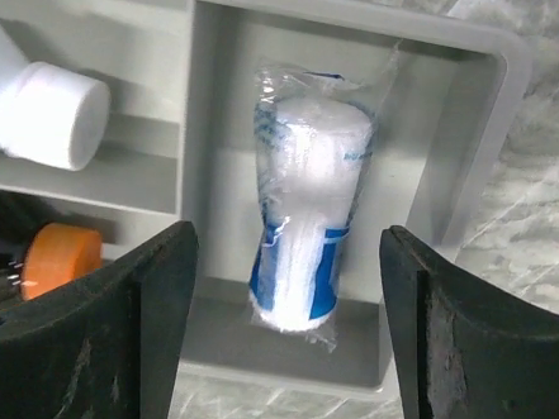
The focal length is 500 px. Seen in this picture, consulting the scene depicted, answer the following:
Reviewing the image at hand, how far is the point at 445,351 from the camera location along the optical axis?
8.6 centimetres

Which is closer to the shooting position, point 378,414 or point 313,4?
point 313,4

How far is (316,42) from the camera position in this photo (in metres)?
0.156

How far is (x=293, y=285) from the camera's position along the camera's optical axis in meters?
0.171

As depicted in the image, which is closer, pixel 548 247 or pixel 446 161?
pixel 446 161

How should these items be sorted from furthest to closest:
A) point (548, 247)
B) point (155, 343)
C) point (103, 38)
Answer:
point (548, 247)
point (103, 38)
point (155, 343)

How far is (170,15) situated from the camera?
0.510ft

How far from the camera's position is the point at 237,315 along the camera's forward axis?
0.214 meters

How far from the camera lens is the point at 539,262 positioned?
0.196 metres

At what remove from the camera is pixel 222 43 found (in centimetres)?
15.9

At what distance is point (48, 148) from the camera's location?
14.3 cm

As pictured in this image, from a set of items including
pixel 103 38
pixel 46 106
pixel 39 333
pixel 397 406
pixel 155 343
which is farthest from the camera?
pixel 397 406

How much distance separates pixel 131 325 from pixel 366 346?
13.7 cm

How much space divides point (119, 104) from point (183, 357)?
9.7cm

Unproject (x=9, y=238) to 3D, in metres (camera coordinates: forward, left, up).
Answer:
(0.175, 0.092, -0.010)

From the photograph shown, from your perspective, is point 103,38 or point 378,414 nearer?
point 103,38

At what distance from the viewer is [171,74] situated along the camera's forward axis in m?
0.166

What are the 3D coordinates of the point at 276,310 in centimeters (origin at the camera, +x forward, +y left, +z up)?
(18.0, 0.1, -3.6)

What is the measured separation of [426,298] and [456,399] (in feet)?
0.072

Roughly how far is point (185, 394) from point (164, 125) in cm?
14.8

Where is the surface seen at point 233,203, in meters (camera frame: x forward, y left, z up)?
(0.193, 0.017, 0.003)

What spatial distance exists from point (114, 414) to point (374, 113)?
11.8cm

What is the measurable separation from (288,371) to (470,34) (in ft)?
0.453
